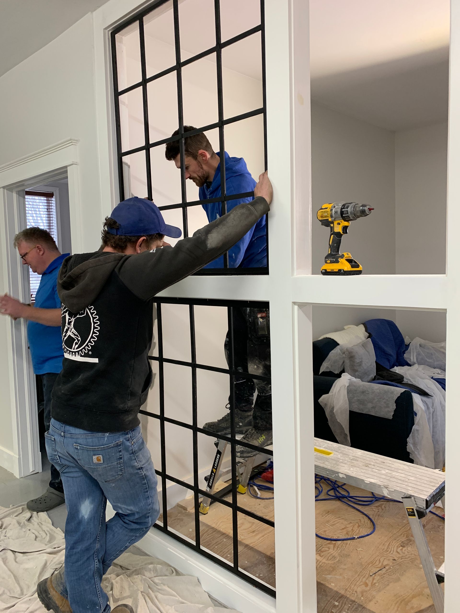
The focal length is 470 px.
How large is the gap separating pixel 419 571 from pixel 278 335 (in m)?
1.43

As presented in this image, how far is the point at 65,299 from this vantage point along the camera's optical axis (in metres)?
1.63

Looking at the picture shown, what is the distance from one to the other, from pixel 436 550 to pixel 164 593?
4.45 feet

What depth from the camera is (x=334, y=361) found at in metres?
3.93

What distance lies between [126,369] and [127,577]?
112cm

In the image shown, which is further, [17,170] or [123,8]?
[17,170]

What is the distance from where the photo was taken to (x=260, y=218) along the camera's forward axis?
1.59 meters

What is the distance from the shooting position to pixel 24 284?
330 cm

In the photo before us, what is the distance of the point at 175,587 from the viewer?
2043 millimetres

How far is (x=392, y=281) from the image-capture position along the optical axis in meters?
1.36

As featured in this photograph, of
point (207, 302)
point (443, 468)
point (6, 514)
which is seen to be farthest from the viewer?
point (443, 468)

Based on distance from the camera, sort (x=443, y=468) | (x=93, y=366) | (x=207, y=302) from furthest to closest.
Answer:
(x=443, y=468)
(x=207, y=302)
(x=93, y=366)

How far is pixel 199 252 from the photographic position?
1433 millimetres

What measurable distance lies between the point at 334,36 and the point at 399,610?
127 inches

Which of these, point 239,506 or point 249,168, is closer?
point 239,506

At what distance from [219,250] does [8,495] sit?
2.48m

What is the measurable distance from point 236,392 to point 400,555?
1201mm

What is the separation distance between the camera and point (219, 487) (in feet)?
9.87

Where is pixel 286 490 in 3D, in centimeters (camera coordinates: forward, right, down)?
(169, 20, 67)

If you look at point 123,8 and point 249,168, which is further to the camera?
point 249,168

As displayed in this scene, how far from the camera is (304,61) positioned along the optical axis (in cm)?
158

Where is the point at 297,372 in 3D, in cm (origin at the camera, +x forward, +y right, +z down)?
(164, 24, 23)

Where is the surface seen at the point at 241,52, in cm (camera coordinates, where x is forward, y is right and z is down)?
(312, 8, -171)
